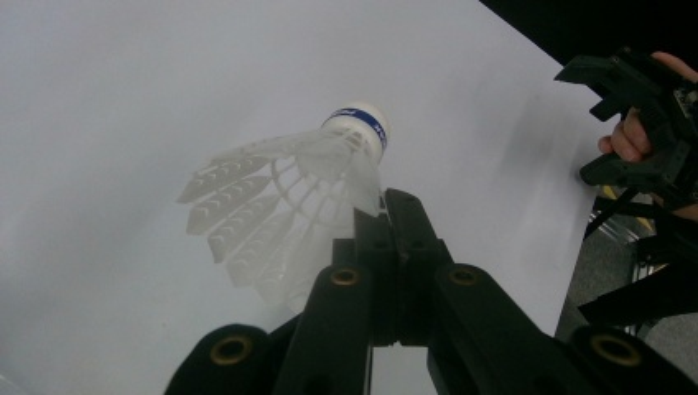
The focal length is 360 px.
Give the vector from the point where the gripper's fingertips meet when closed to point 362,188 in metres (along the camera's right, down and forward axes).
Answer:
(-0.005, -0.010, 0.000)

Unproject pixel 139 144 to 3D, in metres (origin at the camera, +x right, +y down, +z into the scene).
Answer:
(-0.148, -0.038, 0.250)

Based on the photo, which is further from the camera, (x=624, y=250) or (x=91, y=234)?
(x=624, y=250)

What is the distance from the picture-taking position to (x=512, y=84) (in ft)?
1.345

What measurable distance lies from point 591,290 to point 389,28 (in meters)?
1.302

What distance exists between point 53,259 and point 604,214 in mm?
569

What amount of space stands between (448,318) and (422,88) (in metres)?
0.330

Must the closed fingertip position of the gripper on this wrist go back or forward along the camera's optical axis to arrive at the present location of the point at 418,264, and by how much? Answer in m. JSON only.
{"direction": "back", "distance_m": 0.035}

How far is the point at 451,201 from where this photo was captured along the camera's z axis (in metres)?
0.322

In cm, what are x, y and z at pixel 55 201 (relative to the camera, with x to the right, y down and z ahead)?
(-18.3, 0.2, 22.0)

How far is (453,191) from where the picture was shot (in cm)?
32.7

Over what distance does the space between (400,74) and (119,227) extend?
0.278 meters

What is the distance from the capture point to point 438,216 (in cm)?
31.2

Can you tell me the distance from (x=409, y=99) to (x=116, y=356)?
306 millimetres

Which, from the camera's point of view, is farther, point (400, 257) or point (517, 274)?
point (517, 274)

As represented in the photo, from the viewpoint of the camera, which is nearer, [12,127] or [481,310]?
[481,310]

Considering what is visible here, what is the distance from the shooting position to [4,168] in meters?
0.218

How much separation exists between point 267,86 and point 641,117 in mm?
321

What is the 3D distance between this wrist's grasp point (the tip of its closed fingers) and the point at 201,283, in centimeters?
16.5

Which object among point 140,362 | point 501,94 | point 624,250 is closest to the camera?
point 140,362

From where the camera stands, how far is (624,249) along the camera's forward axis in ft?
4.533

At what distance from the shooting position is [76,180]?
229 mm

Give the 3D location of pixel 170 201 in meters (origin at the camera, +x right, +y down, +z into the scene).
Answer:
(-0.122, 0.003, 0.243)

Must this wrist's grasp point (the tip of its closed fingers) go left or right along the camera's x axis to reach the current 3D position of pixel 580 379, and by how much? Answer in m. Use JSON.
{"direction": "right", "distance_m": 0.021}

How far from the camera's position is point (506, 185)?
0.351 metres

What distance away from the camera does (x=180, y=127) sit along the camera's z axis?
264mm

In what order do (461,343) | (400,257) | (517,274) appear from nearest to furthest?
1. (461,343)
2. (400,257)
3. (517,274)
